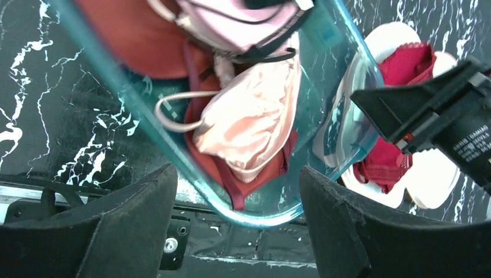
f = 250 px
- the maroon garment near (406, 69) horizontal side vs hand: Right.
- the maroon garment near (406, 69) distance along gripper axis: 28 centimetres.
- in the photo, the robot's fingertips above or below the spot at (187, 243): Above.
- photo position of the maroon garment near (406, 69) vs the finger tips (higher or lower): Higher.
